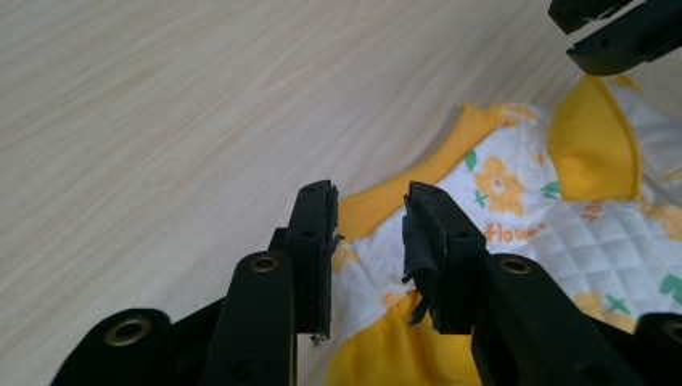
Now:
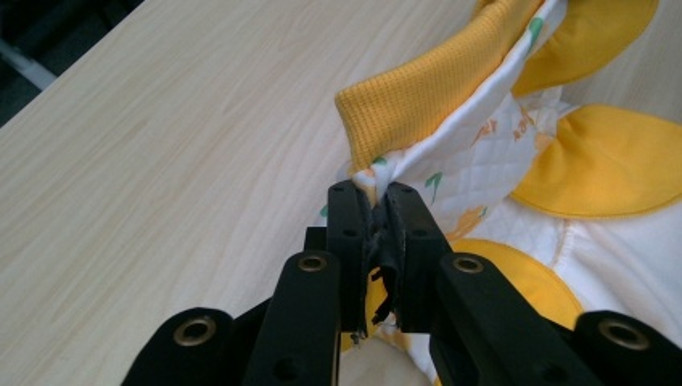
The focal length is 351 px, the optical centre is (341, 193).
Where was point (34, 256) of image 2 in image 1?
out of view
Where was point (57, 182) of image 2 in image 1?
[11, 125]
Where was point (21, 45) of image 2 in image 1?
out of view
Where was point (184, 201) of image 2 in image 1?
[191, 194]
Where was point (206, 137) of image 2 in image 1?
[234, 113]
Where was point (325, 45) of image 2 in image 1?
[403, 33]
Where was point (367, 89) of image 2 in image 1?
moved
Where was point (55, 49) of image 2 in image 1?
out of view
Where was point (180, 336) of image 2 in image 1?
on the gripper
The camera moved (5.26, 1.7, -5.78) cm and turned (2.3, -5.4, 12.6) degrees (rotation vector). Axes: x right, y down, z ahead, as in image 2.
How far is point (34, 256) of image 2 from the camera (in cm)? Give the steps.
In image 1: out of view, so can't triangulate
Depth by eye ≈ 24.1 cm
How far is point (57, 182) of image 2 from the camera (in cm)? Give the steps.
In image 1: (11, 125)
Lens distortion: small
With the camera's turn undone = (11, 125) rotated by (-2.3, 5.4, -12.6) degrees = (64, 208)
Parallax in y = 208 − 182 = 26 px
Pixels from centre = 208 − 193 = 15 px
Depth = (focal length × move down − pixels from centre × move ahead) / parallax = (351 × 1.7 − 15 × (-5.78)) / 26 = (596.7 − (-86.7)) / 26 = 683.4 / 26 = 26.3 cm
